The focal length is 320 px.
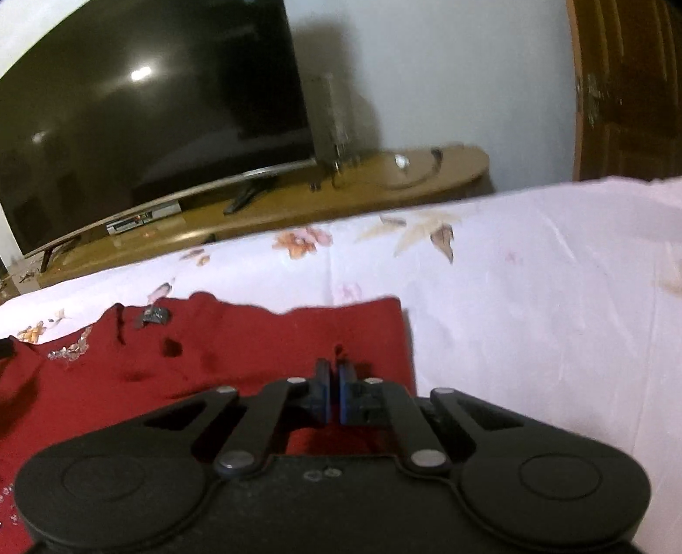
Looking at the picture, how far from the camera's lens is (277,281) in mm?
300

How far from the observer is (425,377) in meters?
0.185

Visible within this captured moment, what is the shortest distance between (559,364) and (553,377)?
13 mm

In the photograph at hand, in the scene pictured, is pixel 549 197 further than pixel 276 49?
No

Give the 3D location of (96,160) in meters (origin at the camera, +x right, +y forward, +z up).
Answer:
(-0.697, 0.693, 0.344)

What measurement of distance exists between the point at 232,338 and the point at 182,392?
0.064 metres

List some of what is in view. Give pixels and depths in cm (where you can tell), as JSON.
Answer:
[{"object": "wooden door", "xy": [635, 80]}, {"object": "low wooden stand", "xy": [299, 211], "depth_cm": 67.8}, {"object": "bedsheet", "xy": [539, 321], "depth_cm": 20.5}, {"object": "large dark TV", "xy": [146, 124], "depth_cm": 66.6}]

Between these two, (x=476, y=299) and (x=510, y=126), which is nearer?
(x=476, y=299)

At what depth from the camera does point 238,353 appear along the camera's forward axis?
21.6 centimetres

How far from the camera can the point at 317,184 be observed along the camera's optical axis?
803 millimetres

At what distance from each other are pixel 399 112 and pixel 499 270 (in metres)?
0.863

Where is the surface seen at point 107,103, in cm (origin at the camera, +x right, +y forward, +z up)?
(-61.6, 60.8, 47.3)

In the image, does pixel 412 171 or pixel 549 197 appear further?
pixel 412 171

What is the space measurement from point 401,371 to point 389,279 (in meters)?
0.106

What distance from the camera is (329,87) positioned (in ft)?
2.513

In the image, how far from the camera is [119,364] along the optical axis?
0.219 metres

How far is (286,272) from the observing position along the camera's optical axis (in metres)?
0.311

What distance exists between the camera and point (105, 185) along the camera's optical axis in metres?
0.740
